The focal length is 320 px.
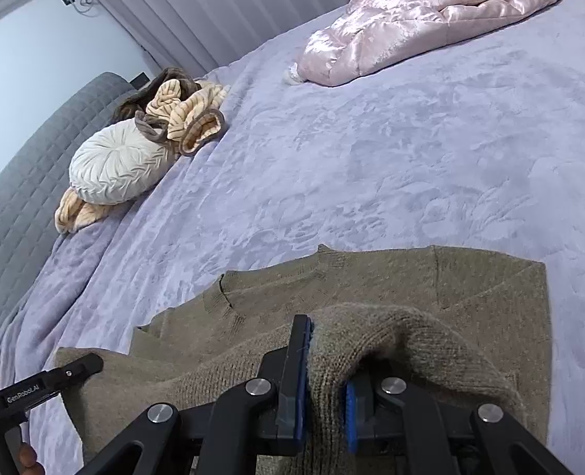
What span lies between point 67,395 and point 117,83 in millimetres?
1792

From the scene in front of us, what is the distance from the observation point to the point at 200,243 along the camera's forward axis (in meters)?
0.457

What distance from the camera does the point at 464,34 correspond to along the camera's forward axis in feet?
1.295

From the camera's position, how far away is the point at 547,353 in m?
0.129

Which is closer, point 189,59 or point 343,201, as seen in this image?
point 343,201

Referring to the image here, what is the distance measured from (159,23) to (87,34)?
51.0 centimetres

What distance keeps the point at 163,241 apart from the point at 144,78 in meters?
1.905

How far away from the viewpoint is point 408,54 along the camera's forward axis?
45.6 centimetres

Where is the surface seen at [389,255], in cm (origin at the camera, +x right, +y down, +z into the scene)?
(7.7, 1.4, 24.4)

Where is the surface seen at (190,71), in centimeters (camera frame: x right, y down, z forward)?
(-70.8, -112.1, 188.8)

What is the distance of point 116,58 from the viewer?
1.674m

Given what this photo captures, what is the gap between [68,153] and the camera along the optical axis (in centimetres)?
116.0

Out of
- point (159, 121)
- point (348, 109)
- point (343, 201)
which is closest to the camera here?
point (343, 201)

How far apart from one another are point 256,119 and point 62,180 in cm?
104.5

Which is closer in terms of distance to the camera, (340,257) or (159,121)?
(340,257)

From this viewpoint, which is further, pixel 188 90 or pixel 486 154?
pixel 188 90

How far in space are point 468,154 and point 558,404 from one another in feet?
0.743

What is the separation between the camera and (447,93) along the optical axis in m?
0.328

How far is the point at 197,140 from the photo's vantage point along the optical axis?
0.728 metres

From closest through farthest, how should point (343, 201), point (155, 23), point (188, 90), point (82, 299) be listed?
1. point (343, 201)
2. point (82, 299)
3. point (188, 90)
4. point (155, 23)

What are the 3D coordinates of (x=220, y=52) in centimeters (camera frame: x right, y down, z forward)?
(-46.1, -112.9, 169.1)

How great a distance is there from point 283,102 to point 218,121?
0.177m

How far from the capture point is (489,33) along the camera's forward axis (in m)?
0.385
